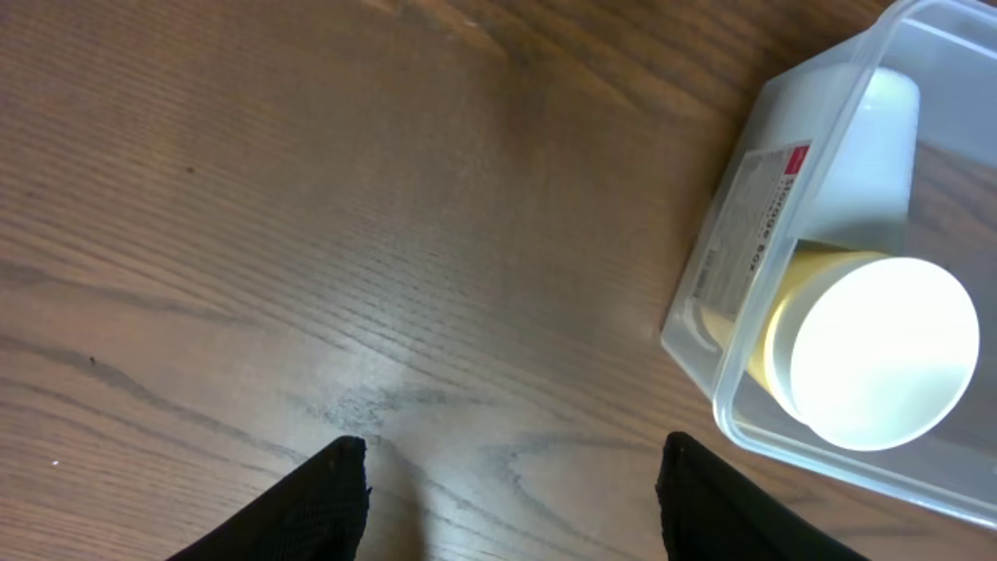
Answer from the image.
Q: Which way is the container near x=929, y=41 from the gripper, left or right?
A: right
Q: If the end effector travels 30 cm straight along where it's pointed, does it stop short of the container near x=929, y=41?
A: no
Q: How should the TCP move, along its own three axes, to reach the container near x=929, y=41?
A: 17.0 cm right, then 7.0 cm up, then 15.0 cm forward
